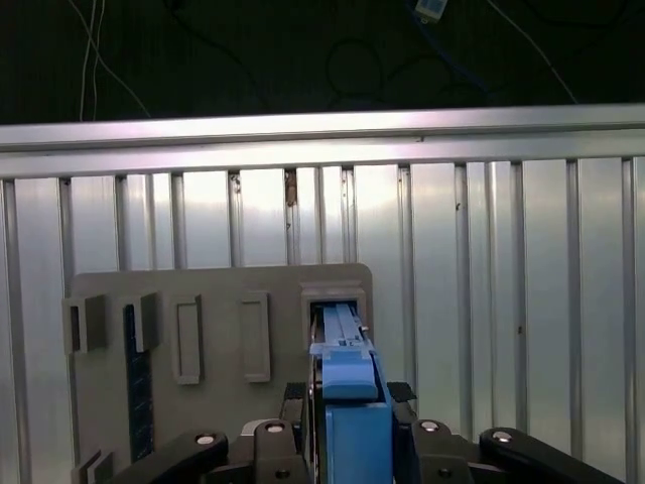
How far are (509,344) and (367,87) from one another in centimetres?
95.0

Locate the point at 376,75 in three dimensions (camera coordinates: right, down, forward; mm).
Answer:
(154, -467, 1087)

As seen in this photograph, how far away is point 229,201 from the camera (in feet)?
0.923

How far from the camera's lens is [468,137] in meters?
0.280

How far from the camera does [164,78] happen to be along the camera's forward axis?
3.581 ft

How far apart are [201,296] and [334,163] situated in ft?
0.424

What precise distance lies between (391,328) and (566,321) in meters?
0.126

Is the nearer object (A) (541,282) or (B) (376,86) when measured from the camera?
(A) (541,282)

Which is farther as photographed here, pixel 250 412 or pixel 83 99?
pixel 83 99

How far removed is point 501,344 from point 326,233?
0.484 feet

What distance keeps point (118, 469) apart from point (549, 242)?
339mm

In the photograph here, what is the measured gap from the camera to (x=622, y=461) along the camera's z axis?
0.932 feet

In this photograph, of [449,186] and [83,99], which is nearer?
[449,186]

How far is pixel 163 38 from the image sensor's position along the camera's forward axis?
3.565 feet

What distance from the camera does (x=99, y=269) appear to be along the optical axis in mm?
280

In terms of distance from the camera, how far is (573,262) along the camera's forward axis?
284 mm

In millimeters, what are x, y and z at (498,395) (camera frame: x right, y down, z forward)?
(127, 107, 284)

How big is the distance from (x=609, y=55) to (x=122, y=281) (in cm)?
135.8

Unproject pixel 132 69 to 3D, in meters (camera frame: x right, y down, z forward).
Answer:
(-0.517, -0.489, 1.092)

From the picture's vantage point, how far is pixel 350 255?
0.927 ft

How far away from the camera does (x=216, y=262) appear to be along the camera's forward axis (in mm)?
280
